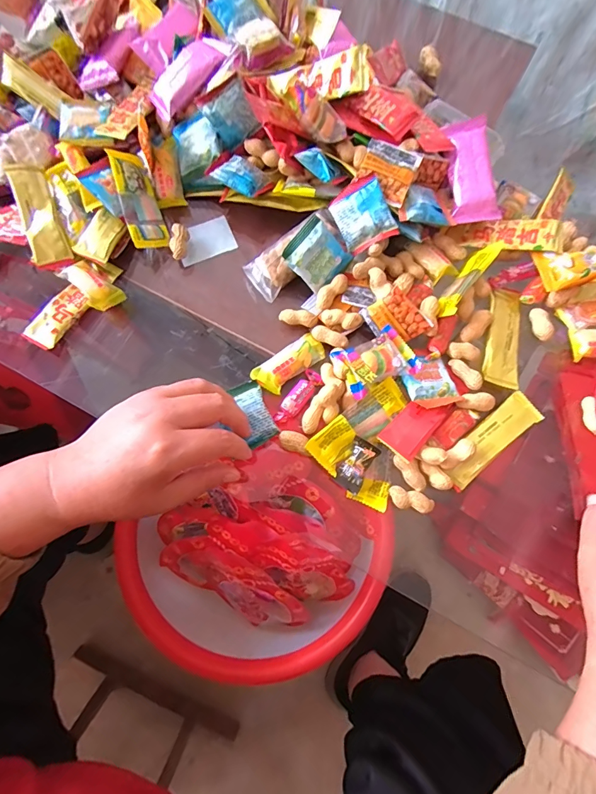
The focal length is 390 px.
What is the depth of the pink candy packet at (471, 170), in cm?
36.9
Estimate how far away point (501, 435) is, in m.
0.338
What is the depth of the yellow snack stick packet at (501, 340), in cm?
36.9
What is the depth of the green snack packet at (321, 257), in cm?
35.8
